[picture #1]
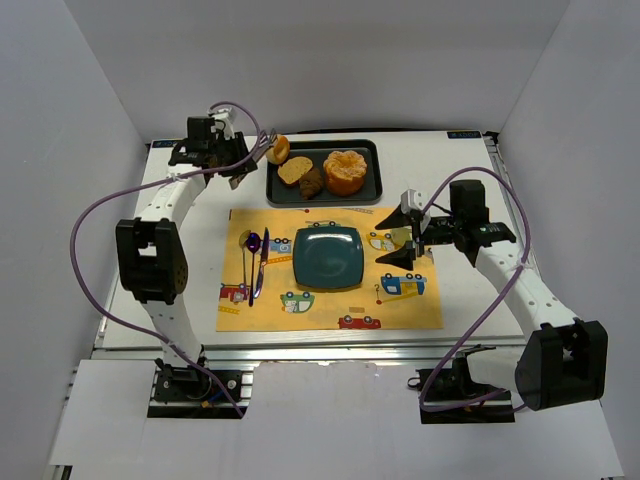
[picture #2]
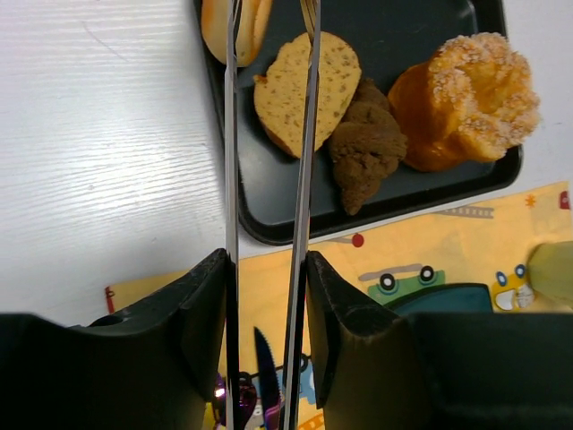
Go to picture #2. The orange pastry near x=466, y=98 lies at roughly 0.283 m from the camera.
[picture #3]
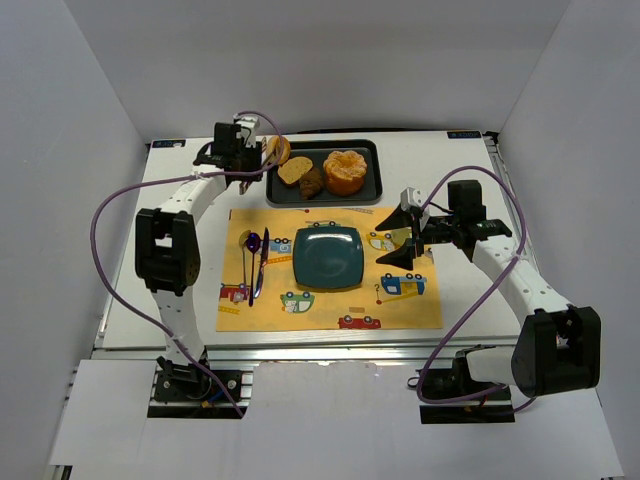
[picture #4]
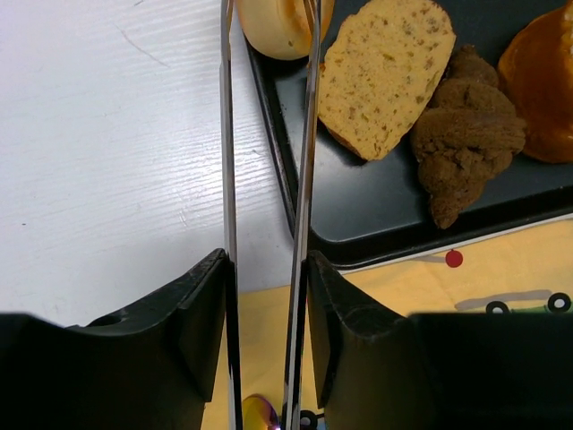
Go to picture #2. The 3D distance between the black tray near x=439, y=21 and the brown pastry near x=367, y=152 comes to 0.203 m.
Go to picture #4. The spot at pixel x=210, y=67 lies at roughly 0.248 m from the camera.
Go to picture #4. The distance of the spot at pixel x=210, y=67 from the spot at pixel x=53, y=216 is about 0.152 m.
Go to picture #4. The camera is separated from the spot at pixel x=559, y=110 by 0.218 m.
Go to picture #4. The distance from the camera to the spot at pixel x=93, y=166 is 0.245 m.
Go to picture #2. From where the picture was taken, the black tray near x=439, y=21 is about 0.379 m away.
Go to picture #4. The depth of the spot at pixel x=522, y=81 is 0.238 m.
